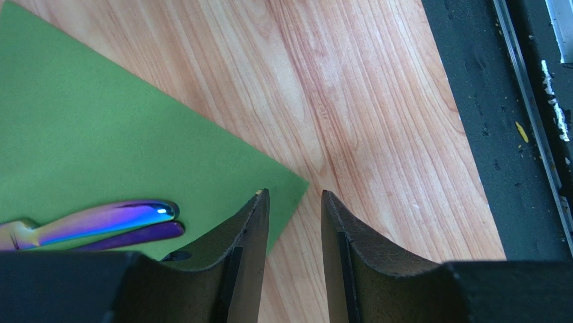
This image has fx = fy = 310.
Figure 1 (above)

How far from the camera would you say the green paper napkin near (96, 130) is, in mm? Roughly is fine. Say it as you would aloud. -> one hundred eighty-three millimetres
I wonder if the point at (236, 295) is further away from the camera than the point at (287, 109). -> no
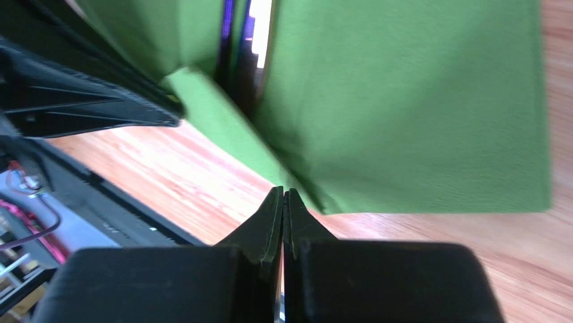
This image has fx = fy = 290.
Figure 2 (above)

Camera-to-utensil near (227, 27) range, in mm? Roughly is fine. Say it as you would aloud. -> one hundred thirty-two millimetres
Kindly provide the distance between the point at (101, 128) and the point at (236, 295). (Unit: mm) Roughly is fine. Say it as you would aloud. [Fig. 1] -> one hundred fifty-nine millimetres
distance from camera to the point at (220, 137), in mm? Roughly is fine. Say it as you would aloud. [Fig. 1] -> one hundred seventy-one millimetres
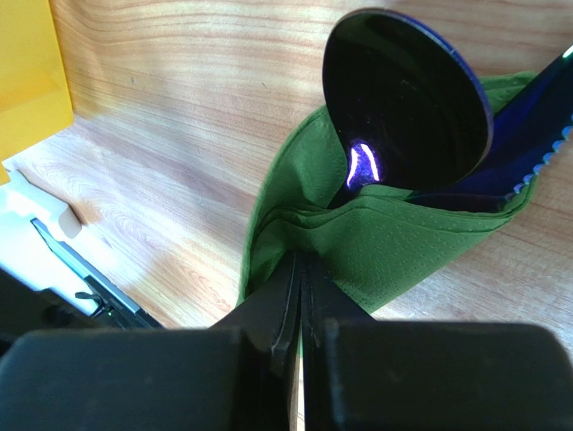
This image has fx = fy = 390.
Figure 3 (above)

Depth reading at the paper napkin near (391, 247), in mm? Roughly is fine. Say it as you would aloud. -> one hundred eleven millimetres
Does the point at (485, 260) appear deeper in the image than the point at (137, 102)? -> no
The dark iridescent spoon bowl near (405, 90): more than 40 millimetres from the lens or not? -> yes
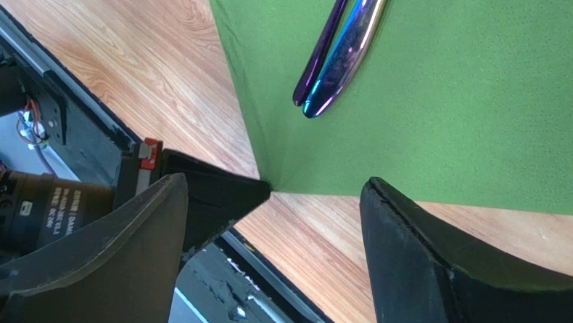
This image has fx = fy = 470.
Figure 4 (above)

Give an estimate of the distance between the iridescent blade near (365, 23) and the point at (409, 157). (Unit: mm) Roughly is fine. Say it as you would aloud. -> seventy-five millimetres
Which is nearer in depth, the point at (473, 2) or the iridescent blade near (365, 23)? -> the point at (473, 2)
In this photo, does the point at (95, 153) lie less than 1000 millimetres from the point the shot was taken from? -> yes
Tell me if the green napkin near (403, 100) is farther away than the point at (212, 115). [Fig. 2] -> no
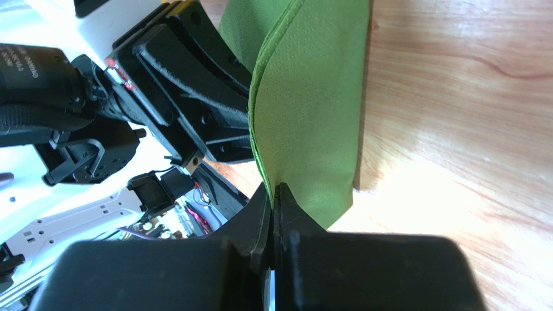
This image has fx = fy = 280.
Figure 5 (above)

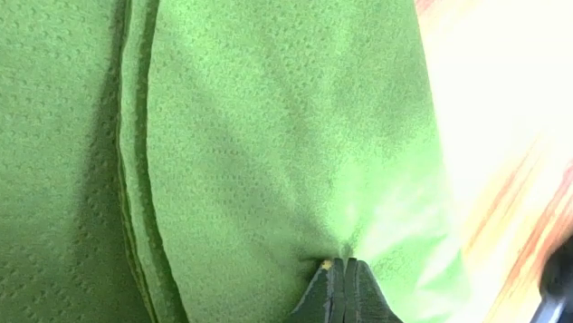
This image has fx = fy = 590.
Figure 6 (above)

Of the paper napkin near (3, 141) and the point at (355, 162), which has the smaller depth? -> the paper napkin near (3, 141)
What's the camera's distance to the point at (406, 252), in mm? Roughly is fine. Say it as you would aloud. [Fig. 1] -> seventy-nine millimetres
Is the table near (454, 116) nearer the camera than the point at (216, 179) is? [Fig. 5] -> yes
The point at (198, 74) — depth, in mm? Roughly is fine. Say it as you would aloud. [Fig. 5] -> one hundred fifty-nine millimetres
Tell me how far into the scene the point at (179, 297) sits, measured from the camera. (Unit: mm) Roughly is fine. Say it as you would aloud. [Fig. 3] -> three hundred thirty-two millimetres
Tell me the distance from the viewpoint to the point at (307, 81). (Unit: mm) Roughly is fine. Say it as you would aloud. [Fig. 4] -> two hundred seventy millimetres
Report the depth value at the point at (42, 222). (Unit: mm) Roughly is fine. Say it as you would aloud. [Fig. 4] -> two hundred thirty-one millimetres
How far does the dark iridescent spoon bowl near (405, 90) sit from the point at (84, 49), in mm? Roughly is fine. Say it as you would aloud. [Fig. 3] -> one hundred seventy-four millimetres
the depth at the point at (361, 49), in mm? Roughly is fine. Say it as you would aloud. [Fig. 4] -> two hundred thirty-six millimetres
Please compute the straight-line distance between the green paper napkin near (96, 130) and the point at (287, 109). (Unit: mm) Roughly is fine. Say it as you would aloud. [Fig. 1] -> one hundred fourteen millimetres
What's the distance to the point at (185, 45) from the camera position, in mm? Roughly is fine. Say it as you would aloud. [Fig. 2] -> one hundred fifty-one millimetres
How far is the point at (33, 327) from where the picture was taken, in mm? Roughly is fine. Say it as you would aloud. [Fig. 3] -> one hundred twenty-seven millimetres
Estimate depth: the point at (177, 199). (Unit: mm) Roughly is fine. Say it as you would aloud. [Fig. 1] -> one hundred eighty-one millimetres
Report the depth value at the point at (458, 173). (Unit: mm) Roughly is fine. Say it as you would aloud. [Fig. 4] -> two hundred thirty-seven millimetres
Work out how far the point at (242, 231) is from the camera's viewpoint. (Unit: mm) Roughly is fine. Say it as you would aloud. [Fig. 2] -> ninety millimetres
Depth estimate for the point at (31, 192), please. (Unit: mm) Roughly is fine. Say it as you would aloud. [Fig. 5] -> two hundred fifty-four millimetres
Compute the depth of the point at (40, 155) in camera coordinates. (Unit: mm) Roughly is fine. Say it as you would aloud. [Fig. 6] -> eighty-nine millimetres
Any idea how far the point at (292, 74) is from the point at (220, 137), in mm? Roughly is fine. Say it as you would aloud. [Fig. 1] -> fifty-two millimetres
